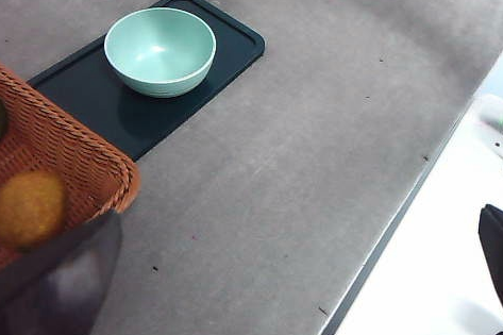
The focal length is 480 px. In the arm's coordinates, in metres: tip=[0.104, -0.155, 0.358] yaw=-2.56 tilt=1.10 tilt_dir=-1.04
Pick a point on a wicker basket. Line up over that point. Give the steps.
Wicker basket: at (63, 139)
Where the gripper would land: below the picture
Offset right in the picture ≈ -0.206 m
Offset up in the picture ≈ 0.227 m
Picture right, in the arm's axes = (cos(yaw), sin(yaw)) = (cos(-2.56), sin(-2.56)) = (-0.836, -0.549)
Picture up, in the arm's axes = (-sin(yaw), cos(yaw)) = (0.549, -0.836)
Move = offset right · picture right + offset up · picture up = -0.206 · (-0.836, -0.549) + 0.227 · (0.549, -0.836) = (0.297, -0.077) m
New position = tip + move = (0.104, -0.155) + (0.297, -0.077) = (0.401, -0.232) m
Distance to move = √(0.297² + (-0.077)²) = 0.307 m
Already lined up (within 0.02 m)? 0.307 ≥ 0.02, so no
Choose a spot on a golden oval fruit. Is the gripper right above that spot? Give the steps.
Golden oval fruit: at (29, 208)
Where the gripper would land: below the picture
Offset right in the picture ≈ -0.207 m
Offset up in the picture ≈ 0.151 m
Picture right, in the arm's axes = (cos(yaw), sin(yaw)) = (cos(-2.56), sin(-2.56)) = (-0.836, -0.549)
Picture up, in the arm's axes = (-sin(yaw), cos(yaw)) = (0.549, -0.836)
Move = offset right · picture right + offset up · picture up = -0.207 · (-0.836, -0.549) + 0.151 · (0.549, -0.836) = (0.256, -0.013) m
New position = tip + move = (0.104, -0.155) + (0.256, -0.013) = (0.360, -0.168) m
Distance to move = √(0.256² + (-0.013)²) = 0.256 m
Lined up (within 0.02 m)? 0.256 ≥ 0.02, so no
